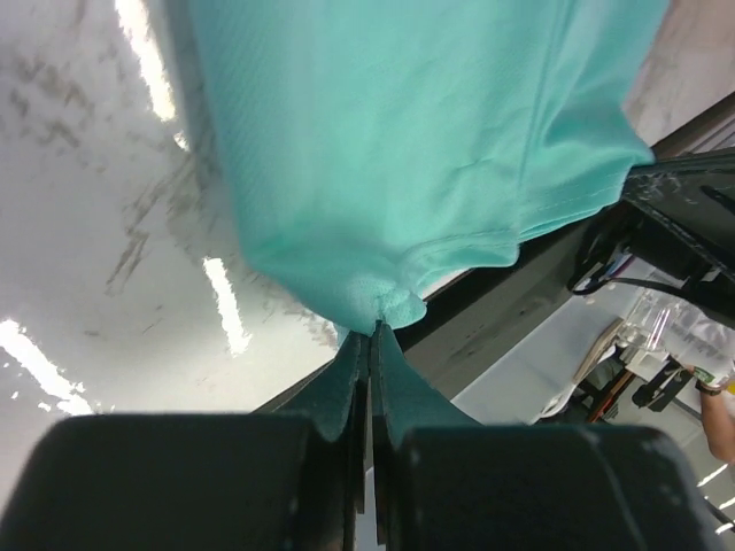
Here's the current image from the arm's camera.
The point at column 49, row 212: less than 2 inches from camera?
No
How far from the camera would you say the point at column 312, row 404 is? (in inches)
3.2 inches
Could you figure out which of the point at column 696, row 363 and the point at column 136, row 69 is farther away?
The point at column 696, row 363
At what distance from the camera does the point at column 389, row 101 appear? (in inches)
5.5 inches
